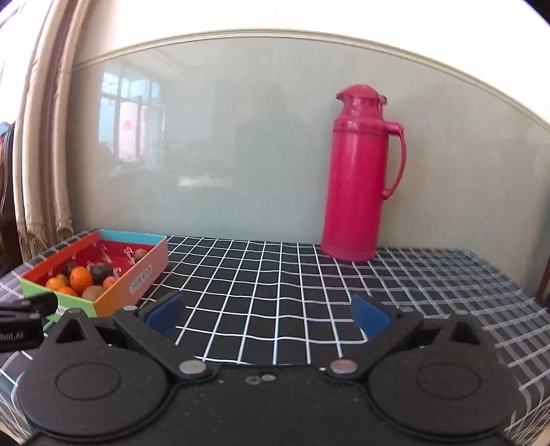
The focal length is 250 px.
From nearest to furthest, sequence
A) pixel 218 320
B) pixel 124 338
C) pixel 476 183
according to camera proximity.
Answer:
pixel 124 338
pixel 218 320
pixel 476 183

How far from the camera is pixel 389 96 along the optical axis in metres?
0.54

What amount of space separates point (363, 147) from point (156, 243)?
17.71 inches

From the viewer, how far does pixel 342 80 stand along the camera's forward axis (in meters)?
0.54

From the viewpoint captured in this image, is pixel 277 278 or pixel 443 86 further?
pixel 443 86

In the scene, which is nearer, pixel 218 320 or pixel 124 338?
pixel 124 338

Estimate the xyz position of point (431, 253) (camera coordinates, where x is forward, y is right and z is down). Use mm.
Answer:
(593, 440, 55)

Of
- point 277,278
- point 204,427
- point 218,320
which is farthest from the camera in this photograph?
point 277,278

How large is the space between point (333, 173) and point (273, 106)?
22.1 centimetres

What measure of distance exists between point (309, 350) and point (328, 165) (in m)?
0.46

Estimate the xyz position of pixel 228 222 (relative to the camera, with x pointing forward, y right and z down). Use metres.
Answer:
(0.652, -0.106, -0.027)

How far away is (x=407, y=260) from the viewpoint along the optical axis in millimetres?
543

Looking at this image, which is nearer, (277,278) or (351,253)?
(277,278)

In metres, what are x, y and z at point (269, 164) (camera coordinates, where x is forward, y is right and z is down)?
(0.608, -0.001, -0.167)

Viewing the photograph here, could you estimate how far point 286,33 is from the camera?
504mm

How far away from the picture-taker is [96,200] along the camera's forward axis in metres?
0.65

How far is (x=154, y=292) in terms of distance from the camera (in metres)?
0.37

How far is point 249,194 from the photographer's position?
63.0cm

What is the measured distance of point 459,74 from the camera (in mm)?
488

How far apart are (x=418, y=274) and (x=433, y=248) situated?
0.22 m

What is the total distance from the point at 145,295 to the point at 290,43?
646 mm

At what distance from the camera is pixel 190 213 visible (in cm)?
65.0

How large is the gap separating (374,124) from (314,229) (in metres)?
0.30
